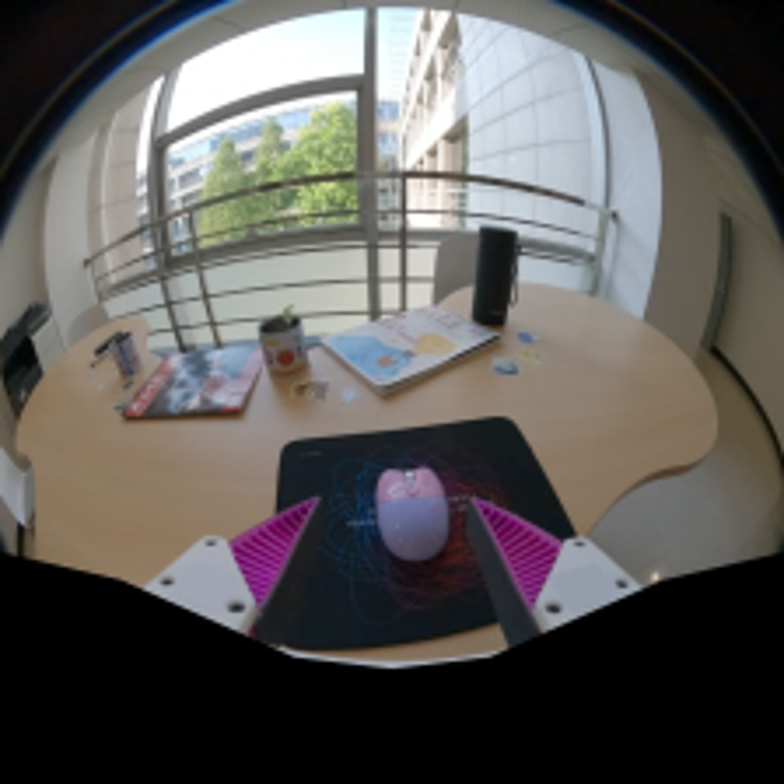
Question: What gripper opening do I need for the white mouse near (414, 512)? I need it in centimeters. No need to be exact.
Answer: 6 cm or so.

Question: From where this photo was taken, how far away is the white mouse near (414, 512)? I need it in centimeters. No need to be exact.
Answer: 25 cm, roughly.

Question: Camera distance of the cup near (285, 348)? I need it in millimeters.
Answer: Estimated at 442 mm.

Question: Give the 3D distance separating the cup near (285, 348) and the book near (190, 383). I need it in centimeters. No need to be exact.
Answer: They're about 21 cm apart.

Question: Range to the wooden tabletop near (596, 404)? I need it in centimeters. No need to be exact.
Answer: Estimated at 42 cm.

